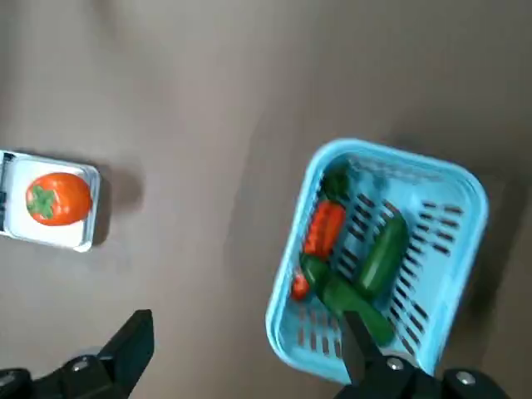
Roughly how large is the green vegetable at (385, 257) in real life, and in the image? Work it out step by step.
Actual span ~ 13.0 cm
Opposite edges: (365, 298), (404, 220)
Span in pixels = sqrt((404 - 365)**2 + (298 - 220)**2) = 87 px
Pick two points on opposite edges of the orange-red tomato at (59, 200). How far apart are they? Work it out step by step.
Actual span ~ 7.7 cm
Opposite edges: (59, 173), (59, 224)
Span in pixels = 224 - 173 = 51 px
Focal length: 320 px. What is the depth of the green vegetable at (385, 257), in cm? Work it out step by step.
Distance from the camera = focal length * actual span / span in pixels = 320 * 13.0 / 87 = 47.8 cm
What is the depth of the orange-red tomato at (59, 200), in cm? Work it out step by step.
Distance from the camera = focal length * actual span / span in pixels = 320 * 7.7 / 51 = 48.3 cm
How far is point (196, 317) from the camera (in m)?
0.557
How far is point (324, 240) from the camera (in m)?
0.483
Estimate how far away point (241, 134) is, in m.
0.527
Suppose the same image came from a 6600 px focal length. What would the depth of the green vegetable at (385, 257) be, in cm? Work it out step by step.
Distance from the camera = focal length * actual span / span in pixels = 6600 * 13.0 / 87 = 986.2 cm
